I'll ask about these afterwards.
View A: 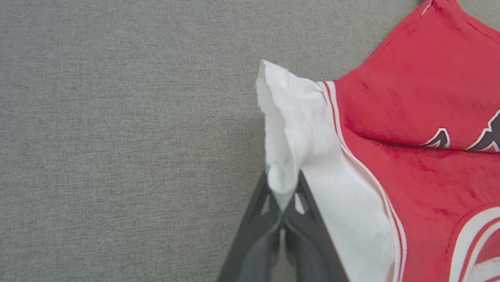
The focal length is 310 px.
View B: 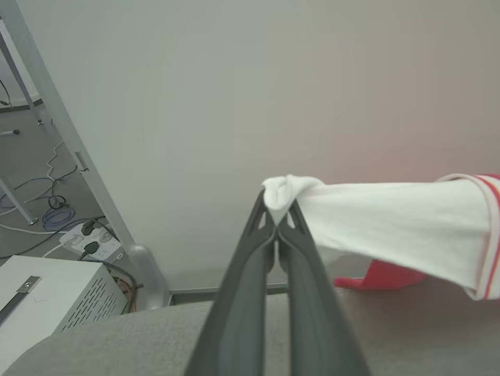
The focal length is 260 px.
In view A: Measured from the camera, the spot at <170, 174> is 21.3 centimetres away.
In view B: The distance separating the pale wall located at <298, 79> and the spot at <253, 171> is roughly 15.0 centimetres.
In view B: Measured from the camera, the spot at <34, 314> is 50.5 centimetres away.
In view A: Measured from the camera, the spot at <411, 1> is 36.0 centimetres away.
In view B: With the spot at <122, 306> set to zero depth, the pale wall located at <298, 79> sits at -35.4 centimetres.
